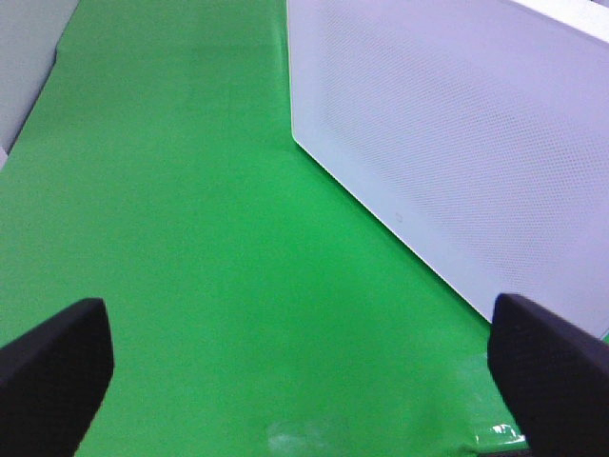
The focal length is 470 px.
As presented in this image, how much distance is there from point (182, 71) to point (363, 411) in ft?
1.656

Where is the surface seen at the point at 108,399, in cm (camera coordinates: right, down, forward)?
(-14.6, 14.4, 35.6)

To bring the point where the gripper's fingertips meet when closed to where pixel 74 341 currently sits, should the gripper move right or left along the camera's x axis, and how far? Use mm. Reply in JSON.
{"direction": "left", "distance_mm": 49}

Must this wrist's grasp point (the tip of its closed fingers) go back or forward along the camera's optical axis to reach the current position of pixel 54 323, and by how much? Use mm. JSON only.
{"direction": "back", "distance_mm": 20}

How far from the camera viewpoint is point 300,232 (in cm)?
45.7

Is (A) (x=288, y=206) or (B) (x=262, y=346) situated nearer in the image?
(B) (x=262, y=346)

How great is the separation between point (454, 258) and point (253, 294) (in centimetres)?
17.3

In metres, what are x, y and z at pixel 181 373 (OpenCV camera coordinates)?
(-0.094, 0.129, 0.367)

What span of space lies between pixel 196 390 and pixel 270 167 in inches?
9.83

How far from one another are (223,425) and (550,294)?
24.5 cm

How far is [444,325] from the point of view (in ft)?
1.272

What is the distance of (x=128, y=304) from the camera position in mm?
410

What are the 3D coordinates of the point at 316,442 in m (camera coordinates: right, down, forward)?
(0.010, 0.164, 0.330)

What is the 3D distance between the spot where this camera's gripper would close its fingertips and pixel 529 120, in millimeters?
217

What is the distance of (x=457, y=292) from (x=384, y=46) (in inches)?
8.43

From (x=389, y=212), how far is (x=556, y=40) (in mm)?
220

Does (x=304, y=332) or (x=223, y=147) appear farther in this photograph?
(x=223, y=147)

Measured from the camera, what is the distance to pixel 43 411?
9.1 cm

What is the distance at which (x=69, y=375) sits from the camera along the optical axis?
0.100 meters

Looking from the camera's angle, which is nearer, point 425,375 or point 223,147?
point 425,375

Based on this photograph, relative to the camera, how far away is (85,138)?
0.563m

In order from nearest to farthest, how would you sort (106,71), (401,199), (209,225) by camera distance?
1. (401,199)
2. (209,225)
3. (106,71)

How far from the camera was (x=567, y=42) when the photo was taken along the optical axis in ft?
0.777

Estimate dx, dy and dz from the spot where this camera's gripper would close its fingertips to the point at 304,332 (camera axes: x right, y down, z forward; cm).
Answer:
(0.2, 7.1, 26.5)

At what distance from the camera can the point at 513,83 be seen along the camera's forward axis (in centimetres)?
27.1

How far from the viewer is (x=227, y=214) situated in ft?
1.561

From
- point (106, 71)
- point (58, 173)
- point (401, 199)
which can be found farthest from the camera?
point (106, 71)
